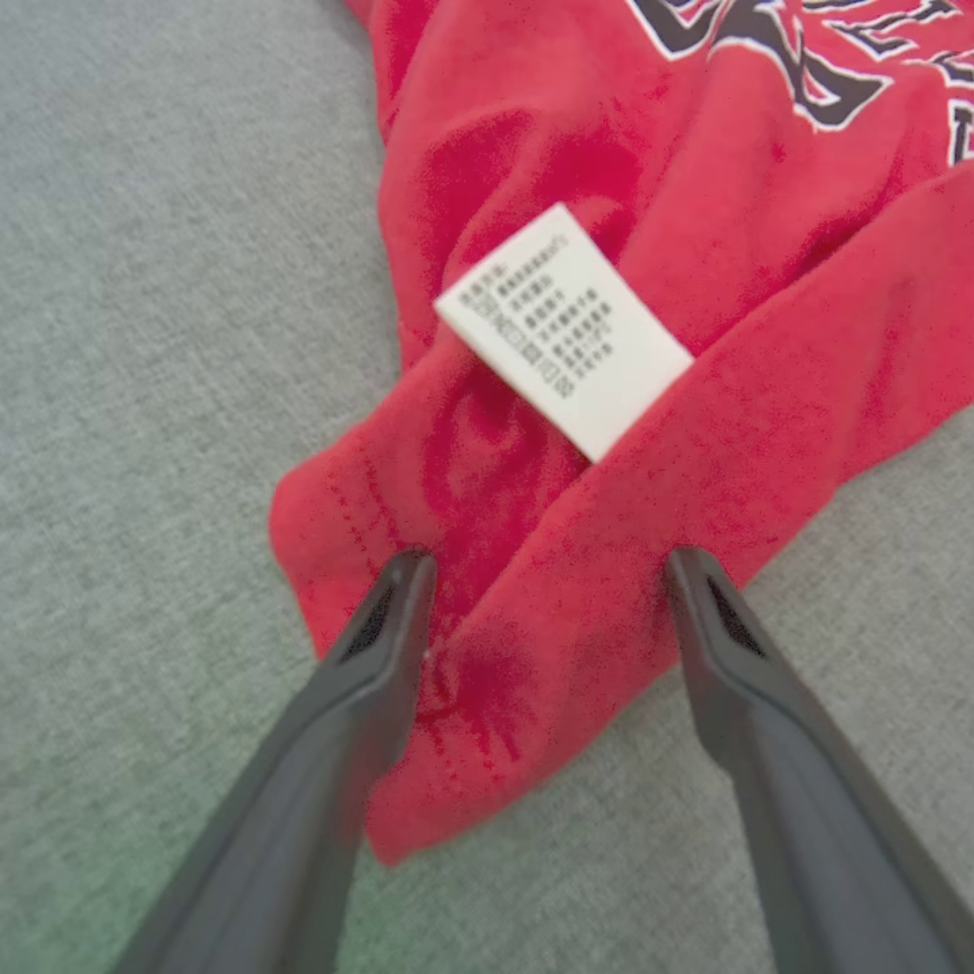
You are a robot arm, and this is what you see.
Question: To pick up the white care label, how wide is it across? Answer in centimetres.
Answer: Around 3.2 centimeters across.

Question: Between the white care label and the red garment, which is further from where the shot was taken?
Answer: It would be the red garment.

